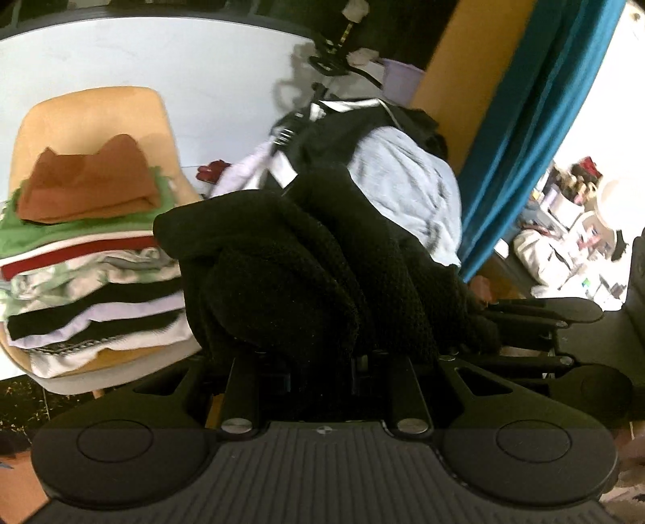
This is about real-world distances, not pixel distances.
the point at [227, 293] distance from the point at [122, 181]	43.9 centimetres
range to the point at [376, 121]	60.1 centimetres
the point at [427, 229] or the point at [263, 92] nearer camera	The point at [427, 229]
